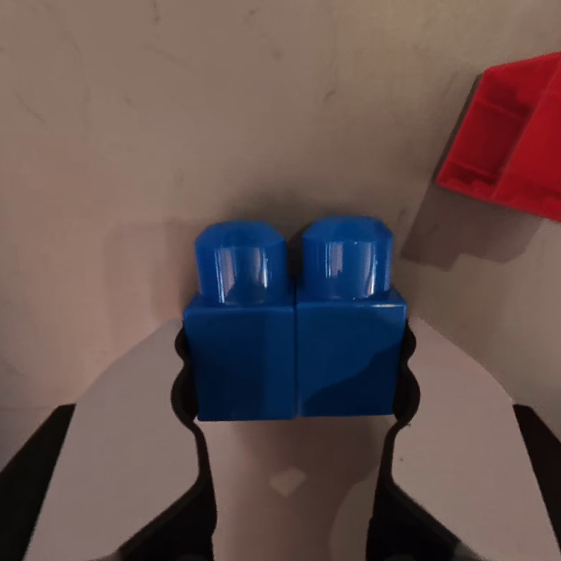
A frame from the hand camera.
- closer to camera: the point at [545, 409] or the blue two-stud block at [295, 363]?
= blue two-stud block at [295, 363]
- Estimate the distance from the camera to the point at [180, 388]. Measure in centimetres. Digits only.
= 9.3
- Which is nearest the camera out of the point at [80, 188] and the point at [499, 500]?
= point at [499, 500]
